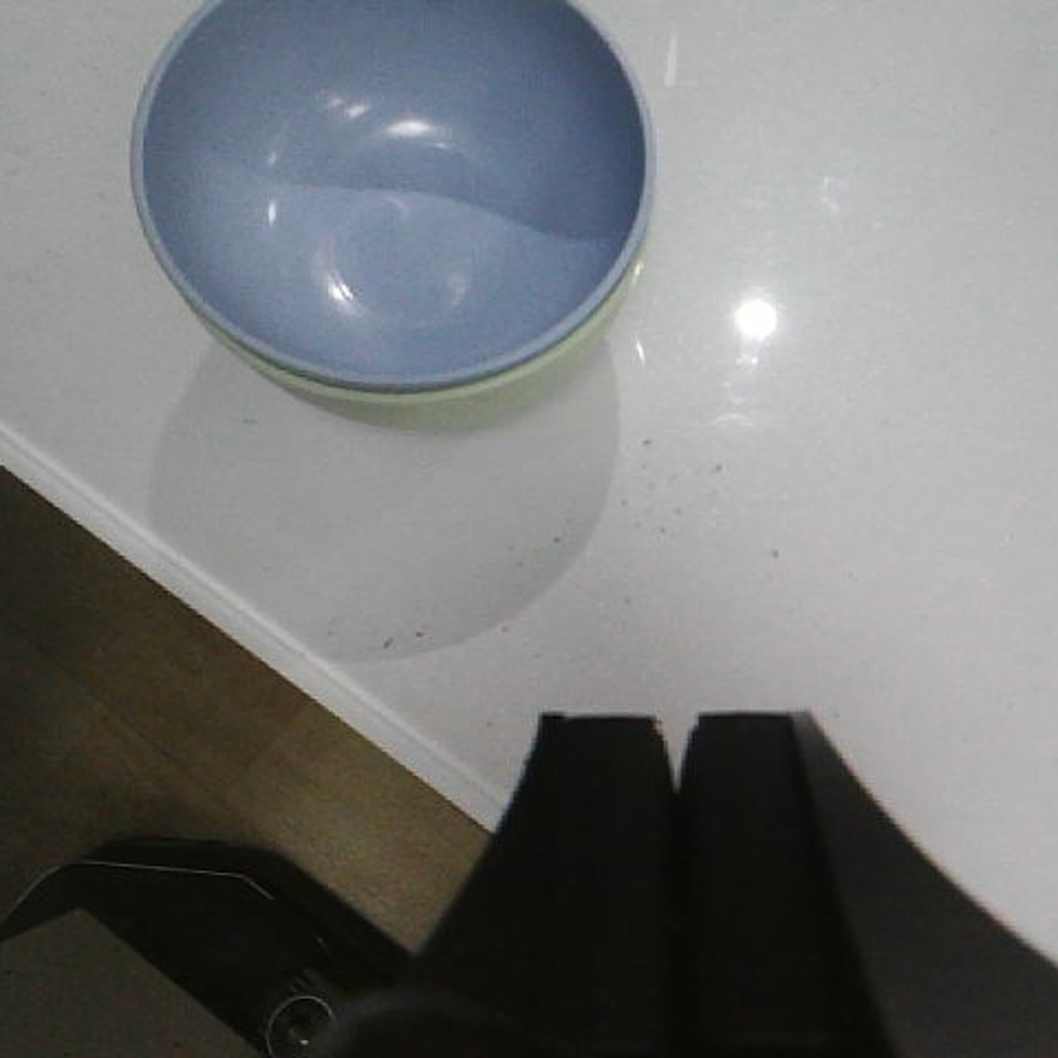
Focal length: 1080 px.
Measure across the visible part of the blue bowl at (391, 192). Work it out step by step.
True size ~ 13.1 cm
Edges: (135, 198), (646, 198)
Size in pixels = 646 - 135 = 511 px
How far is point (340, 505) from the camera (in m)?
0.329
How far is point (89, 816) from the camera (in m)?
1.010
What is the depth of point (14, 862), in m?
0.992
